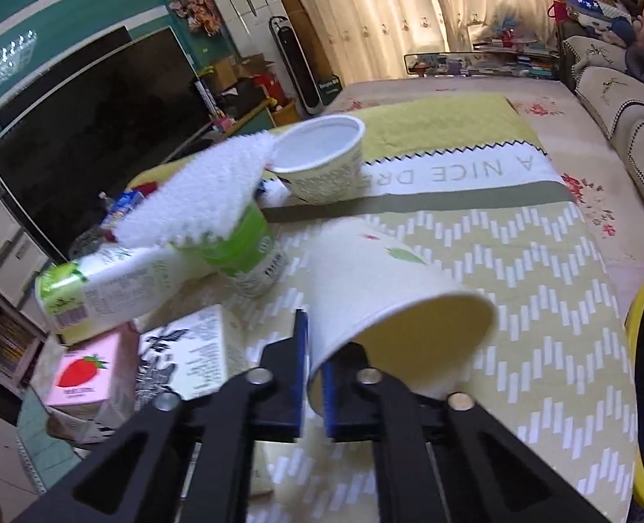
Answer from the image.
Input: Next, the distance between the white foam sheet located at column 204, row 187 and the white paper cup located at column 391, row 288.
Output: roughly 0.126 meters
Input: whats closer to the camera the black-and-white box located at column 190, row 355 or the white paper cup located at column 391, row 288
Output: the white paper cup
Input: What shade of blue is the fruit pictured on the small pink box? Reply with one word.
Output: Red
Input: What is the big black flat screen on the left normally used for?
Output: Watching shows and videos
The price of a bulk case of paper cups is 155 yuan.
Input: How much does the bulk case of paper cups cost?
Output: 155 yuan
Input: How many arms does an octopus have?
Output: An octopus has eight arms.
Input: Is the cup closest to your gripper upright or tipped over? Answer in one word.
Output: Tipped
